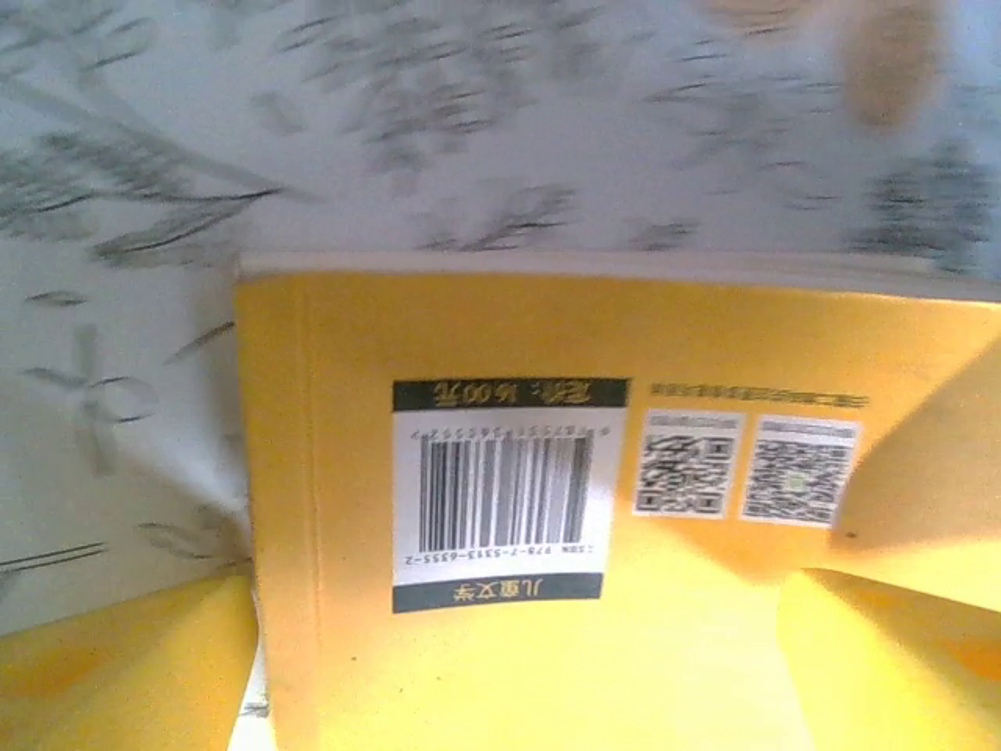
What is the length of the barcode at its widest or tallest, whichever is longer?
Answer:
2.6cm
